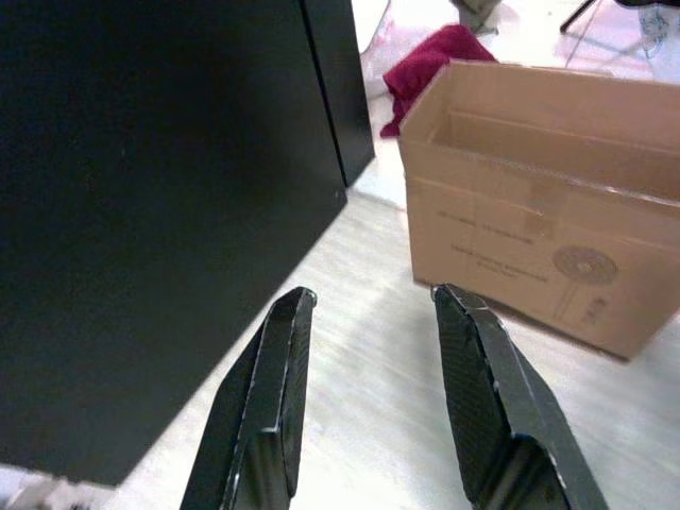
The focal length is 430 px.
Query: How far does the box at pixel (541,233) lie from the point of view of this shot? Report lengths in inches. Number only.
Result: 23.3
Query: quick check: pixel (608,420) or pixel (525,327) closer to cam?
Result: pixel (608,420)
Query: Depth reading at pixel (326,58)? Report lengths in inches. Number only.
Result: 33.5
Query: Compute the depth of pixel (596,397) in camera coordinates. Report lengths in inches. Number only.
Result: 28.7
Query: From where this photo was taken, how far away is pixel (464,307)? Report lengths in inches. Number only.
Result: 3.5
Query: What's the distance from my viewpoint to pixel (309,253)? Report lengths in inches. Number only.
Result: 40.4
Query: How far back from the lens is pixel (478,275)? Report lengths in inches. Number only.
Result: 29.8
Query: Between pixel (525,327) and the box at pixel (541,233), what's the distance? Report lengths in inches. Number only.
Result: 11.4
